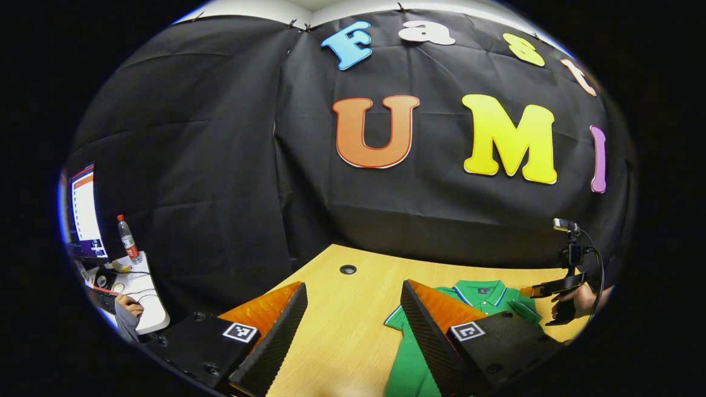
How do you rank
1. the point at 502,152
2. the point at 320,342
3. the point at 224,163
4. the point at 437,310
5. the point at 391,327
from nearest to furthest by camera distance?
the point at 437,310 → the point at 320,342 → the point at 391,327 → the point at 502,152 → the point at 224,163

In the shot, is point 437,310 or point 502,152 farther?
point 502,152

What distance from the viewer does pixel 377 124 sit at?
60.4cm

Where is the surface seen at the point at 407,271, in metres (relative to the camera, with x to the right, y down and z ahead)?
(0.166, 0.253, 0.535)

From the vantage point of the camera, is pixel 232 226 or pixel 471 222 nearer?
pixel 471 222

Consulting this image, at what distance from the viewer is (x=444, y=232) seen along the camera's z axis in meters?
0.544

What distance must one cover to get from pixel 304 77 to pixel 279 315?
866 millimetres

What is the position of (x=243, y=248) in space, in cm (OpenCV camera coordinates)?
(-43.2, 21.7, 64.6)

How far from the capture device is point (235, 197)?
0.614 meters

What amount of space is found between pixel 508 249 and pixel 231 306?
111.8 centimetres

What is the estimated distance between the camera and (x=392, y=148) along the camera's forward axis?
588 mm

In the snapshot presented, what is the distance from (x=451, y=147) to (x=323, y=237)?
0.604 m

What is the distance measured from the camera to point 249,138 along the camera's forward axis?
0.614 m

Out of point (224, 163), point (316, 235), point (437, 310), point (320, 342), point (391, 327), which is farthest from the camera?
point (316, 235)

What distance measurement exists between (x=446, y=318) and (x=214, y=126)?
78.2 centimetres

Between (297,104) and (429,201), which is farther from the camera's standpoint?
(297,104)

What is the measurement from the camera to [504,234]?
455 millimetres

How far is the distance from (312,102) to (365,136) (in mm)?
271

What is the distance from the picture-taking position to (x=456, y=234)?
52.9cm

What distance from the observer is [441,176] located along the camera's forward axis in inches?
20.91

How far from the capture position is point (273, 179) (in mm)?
713

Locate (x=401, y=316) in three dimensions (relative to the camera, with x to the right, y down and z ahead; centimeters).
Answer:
(10.8, 29.7, 34.4)

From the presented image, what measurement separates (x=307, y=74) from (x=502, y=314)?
916 millimetres
